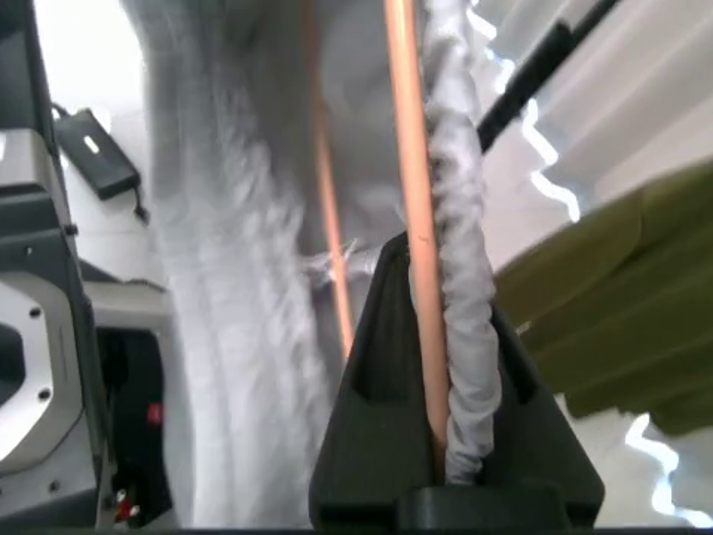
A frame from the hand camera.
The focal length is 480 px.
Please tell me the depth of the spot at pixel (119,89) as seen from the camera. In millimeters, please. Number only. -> 1229
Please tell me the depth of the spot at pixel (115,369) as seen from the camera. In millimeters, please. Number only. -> 780
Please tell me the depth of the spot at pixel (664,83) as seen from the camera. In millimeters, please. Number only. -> 1176
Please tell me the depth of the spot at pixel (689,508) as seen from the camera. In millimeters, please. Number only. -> 1200
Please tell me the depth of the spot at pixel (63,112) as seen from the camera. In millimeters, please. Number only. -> 1150
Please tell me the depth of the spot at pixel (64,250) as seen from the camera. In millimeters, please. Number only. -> 398
